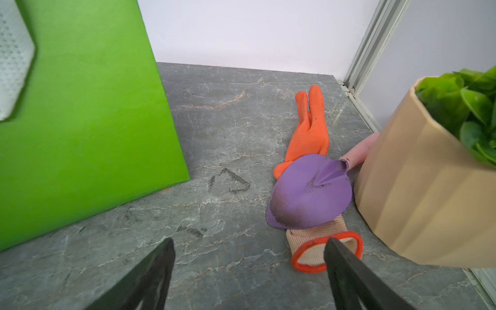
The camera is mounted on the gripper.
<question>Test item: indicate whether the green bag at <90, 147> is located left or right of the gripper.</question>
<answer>Pretty sure it's left.</answer>
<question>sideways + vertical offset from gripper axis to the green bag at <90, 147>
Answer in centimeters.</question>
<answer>It's 13 cm to the left and 3 cm up in the gripper's frame.</answer>
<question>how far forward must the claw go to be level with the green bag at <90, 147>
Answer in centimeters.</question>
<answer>Around 6 cm to go.</answer>
